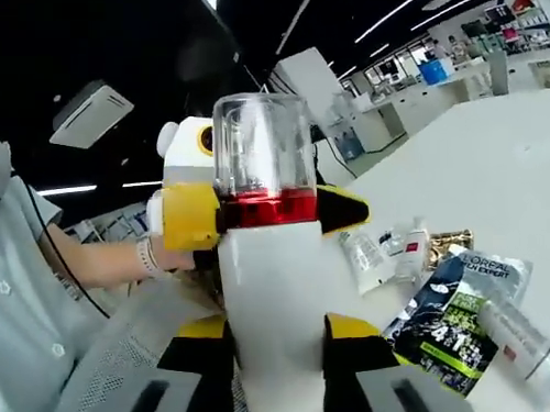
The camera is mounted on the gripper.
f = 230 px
[request] The spot at pixel (298, 316) is how far from the camera?
[reply] It's about 85mm away.
[request] At what distance from the camera does the spot at pixel (433, 69) appear?
[reply] I'd estimate 1774mm.
[request] Depth ordering question: the spot at pixel (393, 247) in front of the spot at pixel (362, 186) relative to the camera? (yes/no)
[reply] Yes.
[request] I need the actual distance from the spot at pixel (413, 310) to the spot at pixel (287, 208), not the on-screen one.
[reply] approx 197mm
